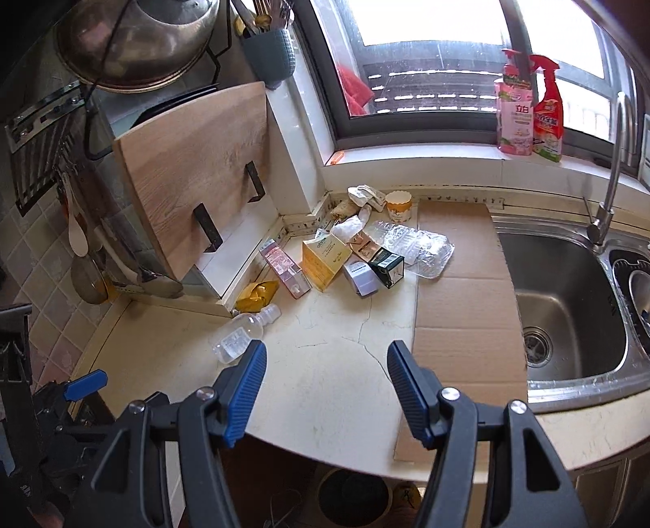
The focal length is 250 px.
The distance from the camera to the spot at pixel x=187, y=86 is 28.3cm.
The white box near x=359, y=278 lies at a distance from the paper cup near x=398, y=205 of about 19.7cm.
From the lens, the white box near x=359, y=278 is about 37.9cm away.
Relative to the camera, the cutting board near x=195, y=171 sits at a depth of 27.5cm.
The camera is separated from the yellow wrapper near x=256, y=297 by 42.2cm.
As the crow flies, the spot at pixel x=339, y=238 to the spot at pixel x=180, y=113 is 32.1cm.
